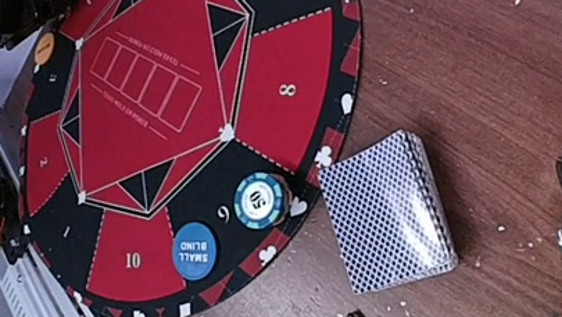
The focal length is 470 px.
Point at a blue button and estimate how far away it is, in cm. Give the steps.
Location: (196, 241)
Edge pixels: (194, 223), (194, 280)
Span in pixels = 280 − 223 = 57 px
True span ≈ 4.7 cm
Depth = focal length × true span / span in pixels = 470 × 4.7 / 57 = 38.8 cm
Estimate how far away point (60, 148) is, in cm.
54.8
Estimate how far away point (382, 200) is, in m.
0.278
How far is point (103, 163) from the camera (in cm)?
48.8
